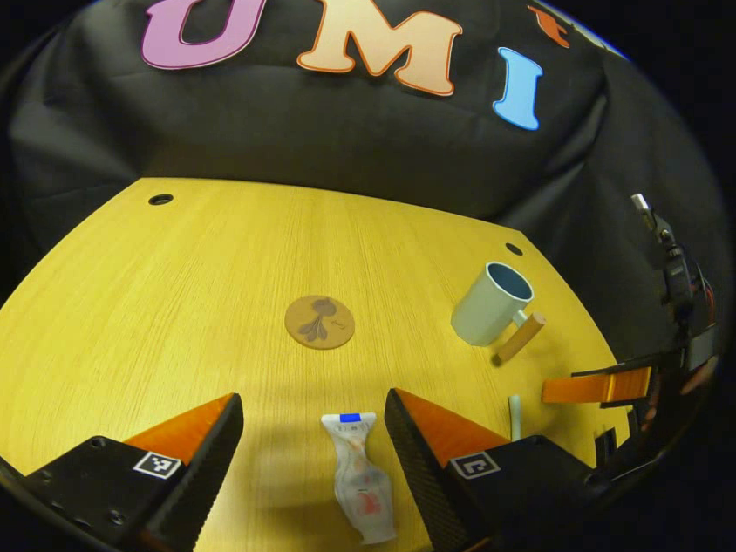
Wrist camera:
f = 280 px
Q1. Along the camera's viewing axis, how much farther is the cup at x=491, y=303 than the white toothpaste tube at x=357, y=477?
A1. 13.8 cm

Q2. Between the yellow desktop at x=194, y=296 and the surface at x=162, y=131, which is at greater depth?
A2. the surface at x=162, y=131

Q3. depth from camera for the round brown coaster at x=319, y=322
A3. 30.7 cm

Q4. How far back from the lens is the surface at x=440, y=451?
A4. 8.3 cm

Q5. Report the depth value at the surface at x=407, y=423.
A5. 11.0 cm

Q6. What's the spatial distance between the cup at x=491, y=303 and the white toothpaste tube at x=357, y=477?
A6. 24.5 cm

